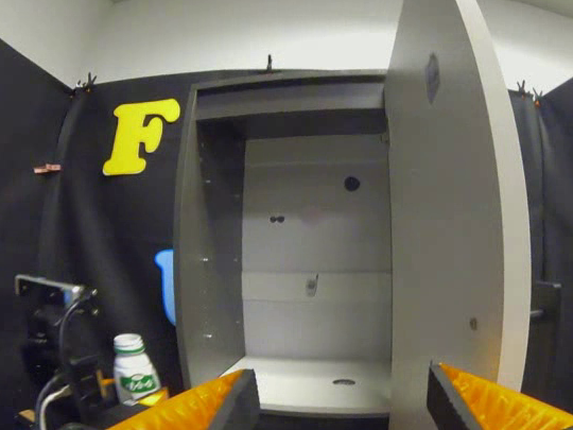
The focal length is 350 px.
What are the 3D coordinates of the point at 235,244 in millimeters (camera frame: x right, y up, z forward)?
(-120, -77, 780)

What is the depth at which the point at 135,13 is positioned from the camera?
1.28 metres

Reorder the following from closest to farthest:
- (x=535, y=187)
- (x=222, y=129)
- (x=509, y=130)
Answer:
1. (x=509, y=130)
2. (x=222, y=129)
3. (x=535, y=187)

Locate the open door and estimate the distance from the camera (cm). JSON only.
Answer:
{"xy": [452, 254], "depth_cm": 19.8}

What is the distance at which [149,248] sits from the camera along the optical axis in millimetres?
1027

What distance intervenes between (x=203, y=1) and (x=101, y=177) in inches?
39.42

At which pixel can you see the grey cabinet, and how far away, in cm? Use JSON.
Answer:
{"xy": [314, 254], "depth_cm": 80.2}

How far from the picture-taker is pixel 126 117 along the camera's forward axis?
3.639ft

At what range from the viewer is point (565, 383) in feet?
2.31

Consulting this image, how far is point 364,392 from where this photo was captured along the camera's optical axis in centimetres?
52.1

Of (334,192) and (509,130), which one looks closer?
(509,130)

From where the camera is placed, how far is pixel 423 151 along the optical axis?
274mm

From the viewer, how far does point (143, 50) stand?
4.019ft

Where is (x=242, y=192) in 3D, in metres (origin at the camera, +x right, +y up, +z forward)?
(-0.112, 0.063, 0.851)

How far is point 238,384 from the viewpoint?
0.431 feet

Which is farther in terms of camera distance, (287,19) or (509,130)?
(287,19)

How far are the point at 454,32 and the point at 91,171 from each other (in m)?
1.21

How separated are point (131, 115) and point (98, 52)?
1.896 ft

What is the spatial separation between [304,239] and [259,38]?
0.95 m
